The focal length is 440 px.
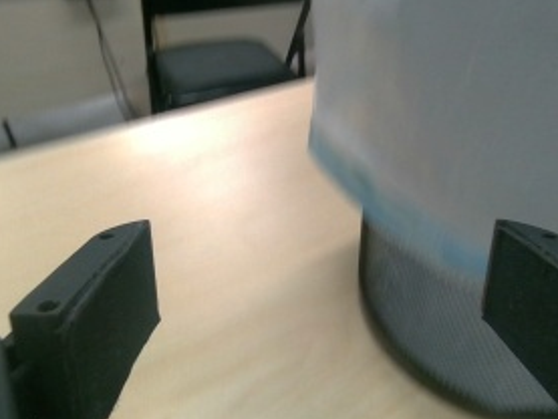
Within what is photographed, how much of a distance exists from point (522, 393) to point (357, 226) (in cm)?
16.7

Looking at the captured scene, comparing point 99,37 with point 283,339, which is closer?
point 283,339

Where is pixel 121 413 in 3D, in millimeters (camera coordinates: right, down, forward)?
(-86, 111, 234)

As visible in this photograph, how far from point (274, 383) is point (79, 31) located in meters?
1.407

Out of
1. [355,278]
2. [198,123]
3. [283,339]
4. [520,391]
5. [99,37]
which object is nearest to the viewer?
[520,391]

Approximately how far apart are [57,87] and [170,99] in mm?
385

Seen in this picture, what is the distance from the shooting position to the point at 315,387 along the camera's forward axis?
0.246 metres

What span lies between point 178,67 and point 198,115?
3.496 ft

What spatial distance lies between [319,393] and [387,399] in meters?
0.038

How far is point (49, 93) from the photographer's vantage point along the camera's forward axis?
1.400m

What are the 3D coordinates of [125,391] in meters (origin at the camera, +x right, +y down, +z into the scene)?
(-0.087, 0.103, 0.244)

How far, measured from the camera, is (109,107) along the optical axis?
1.593 metres

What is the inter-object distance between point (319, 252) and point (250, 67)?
1.283 meters

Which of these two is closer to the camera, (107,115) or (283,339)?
(283,339)

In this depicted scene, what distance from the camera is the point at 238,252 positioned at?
333 mm

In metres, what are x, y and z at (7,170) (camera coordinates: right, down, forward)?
(-0.269, -0.039, 0.429)

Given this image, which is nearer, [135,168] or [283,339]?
[283,339]

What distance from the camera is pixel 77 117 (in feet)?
5.050

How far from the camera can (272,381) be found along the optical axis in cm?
24.9

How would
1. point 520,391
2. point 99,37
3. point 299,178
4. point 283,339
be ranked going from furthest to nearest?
point 99,37
point 299,178
point 283,339
point 520,391

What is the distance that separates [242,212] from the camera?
37.1 cm

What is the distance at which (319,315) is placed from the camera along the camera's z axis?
28.6 cm

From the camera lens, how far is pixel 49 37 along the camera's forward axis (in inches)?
51.64
